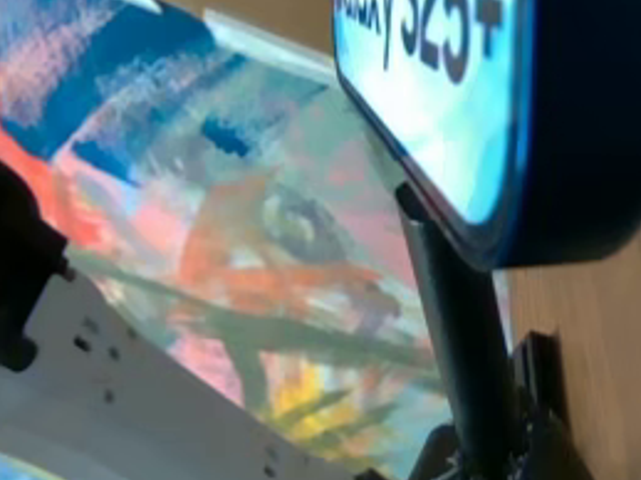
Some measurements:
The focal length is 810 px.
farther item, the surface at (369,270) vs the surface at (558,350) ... the surface at (369,270)
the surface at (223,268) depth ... 45.8 inches
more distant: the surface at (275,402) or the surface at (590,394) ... the surface at (275,402)
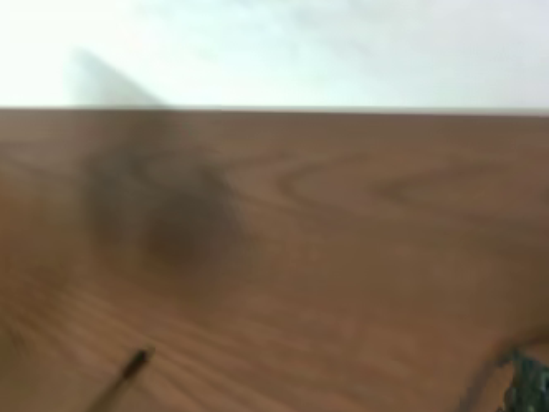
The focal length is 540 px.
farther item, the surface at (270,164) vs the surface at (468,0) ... the surface at (270,164)
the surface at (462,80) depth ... 20.4 inches
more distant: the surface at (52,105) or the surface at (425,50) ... the surface at (52,105)
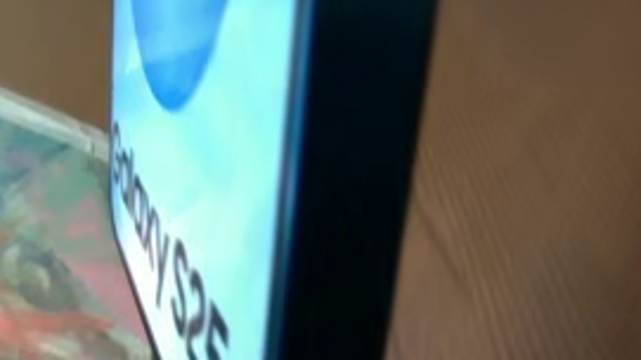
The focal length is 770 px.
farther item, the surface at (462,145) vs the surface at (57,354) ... the surface at (57,354)
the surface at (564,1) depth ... 20.5 inches
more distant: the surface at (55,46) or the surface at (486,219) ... the surface at (55,46)
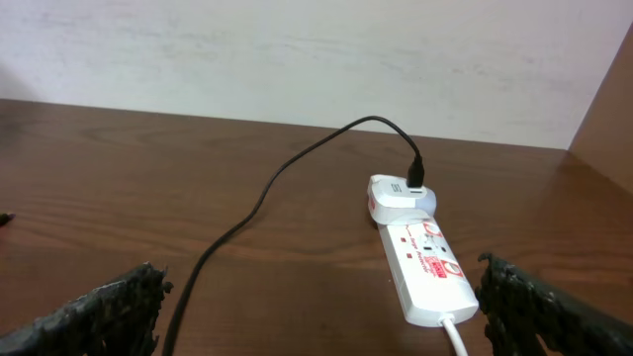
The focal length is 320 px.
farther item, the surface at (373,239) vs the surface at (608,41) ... the surface at (608,41)
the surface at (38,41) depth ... 21.1 inches
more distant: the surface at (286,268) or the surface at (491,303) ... the surface at (286,268)
